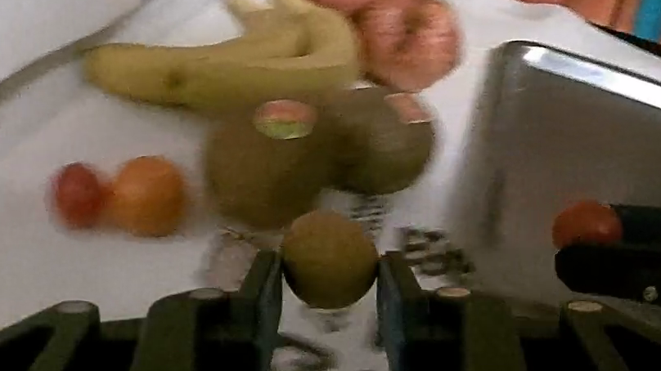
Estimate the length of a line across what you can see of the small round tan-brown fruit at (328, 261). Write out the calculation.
Actual size ≈ 2.8 cm
Edges: (299, 218), (356, 301)
Apparent size = sqrt((356 - 299)^2 + (301 - 218)^2) = 101 px
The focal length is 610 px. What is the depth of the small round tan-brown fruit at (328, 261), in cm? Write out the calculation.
Distance = focal length * actual size / apparent size = 610 * 2.8 / 101 = 16.9 cm
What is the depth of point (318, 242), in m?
0.16
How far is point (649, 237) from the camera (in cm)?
19.9
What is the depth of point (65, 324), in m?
0.09
